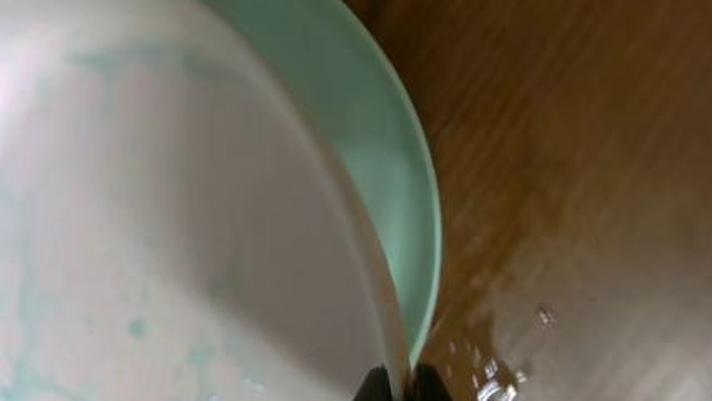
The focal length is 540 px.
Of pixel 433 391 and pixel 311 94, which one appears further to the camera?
pixel 311 94

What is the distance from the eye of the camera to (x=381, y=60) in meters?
0.165

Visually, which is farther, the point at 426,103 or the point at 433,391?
the point at 426,103

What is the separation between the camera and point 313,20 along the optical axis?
0.551ft

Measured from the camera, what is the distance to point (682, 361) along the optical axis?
15.8 centimetres

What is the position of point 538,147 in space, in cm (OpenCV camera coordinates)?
(5.5, -1.6, 16.1)

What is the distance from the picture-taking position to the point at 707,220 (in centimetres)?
15.1

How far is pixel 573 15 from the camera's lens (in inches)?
6.05

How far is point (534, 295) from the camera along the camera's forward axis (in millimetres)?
167

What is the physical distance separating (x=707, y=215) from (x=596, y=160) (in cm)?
3.6

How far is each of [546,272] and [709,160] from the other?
0.057m

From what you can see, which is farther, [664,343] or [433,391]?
[664,343]

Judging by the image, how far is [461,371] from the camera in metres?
0.175

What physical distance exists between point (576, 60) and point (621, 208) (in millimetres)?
46

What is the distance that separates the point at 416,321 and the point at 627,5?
0.114 metres

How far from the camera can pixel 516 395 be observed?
0.564ft

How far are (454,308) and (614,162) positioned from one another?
0.219ft

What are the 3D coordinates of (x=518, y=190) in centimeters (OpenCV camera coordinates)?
(5.0, -0.3, 16.4)

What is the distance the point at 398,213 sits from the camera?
0.169m

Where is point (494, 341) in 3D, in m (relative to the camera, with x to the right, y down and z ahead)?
(0.045, 0.046, 0.172)

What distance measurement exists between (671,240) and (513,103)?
0.205 ft
